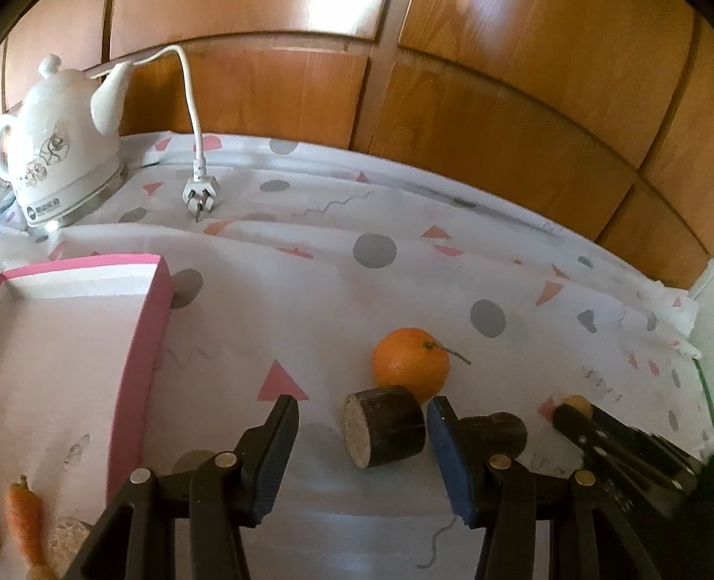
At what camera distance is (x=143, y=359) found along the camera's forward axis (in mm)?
116

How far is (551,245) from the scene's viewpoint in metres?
0.325

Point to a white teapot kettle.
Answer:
(57,149)

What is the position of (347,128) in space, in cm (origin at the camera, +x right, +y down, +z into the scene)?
(-1.1, -18.5, 31.0)

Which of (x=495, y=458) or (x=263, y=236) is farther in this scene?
(x=263, y=236)

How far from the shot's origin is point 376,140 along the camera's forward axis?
317 mm

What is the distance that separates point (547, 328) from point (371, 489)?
20.1 cm

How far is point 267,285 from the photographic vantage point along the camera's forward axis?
18.3 cm

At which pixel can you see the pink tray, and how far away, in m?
(141, 358), 0.114 m

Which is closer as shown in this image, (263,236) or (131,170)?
(263,236)

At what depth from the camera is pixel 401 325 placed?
190 millimetres

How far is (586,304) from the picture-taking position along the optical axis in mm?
241

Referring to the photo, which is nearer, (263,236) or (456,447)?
(456,447)

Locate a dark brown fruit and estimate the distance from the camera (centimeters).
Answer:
(494, 429), 11.5 centimeters

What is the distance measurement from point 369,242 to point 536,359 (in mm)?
155

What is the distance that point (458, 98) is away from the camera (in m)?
0.271

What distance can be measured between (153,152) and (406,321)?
34.9 centimetres

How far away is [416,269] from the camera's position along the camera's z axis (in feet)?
0.721

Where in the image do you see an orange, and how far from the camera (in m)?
(409, 363), 0.141 m

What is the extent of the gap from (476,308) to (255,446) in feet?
0.621

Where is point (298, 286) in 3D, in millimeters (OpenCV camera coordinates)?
(-37, -3, 188)
